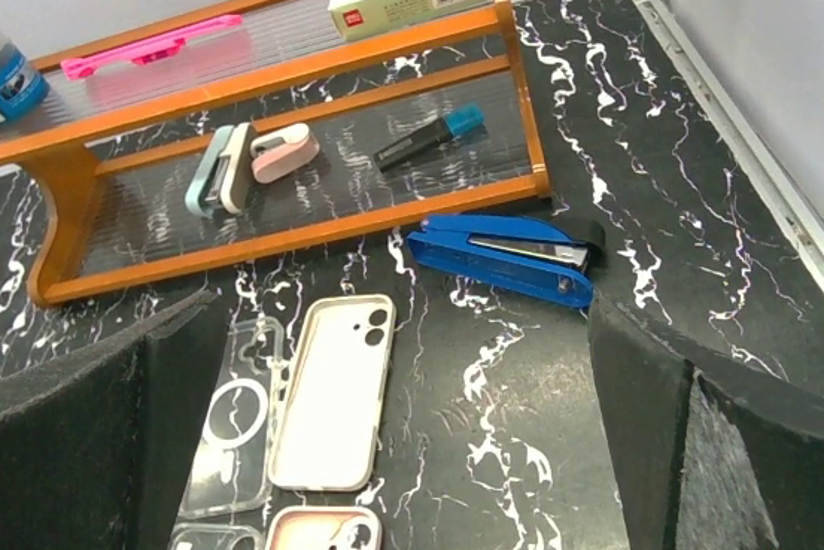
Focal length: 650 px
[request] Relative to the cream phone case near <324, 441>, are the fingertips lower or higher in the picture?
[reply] higher
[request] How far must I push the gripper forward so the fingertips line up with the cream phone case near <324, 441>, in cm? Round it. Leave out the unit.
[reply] 10
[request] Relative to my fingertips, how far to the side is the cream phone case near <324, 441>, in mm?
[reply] left by 72
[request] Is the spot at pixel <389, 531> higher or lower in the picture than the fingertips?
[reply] lower
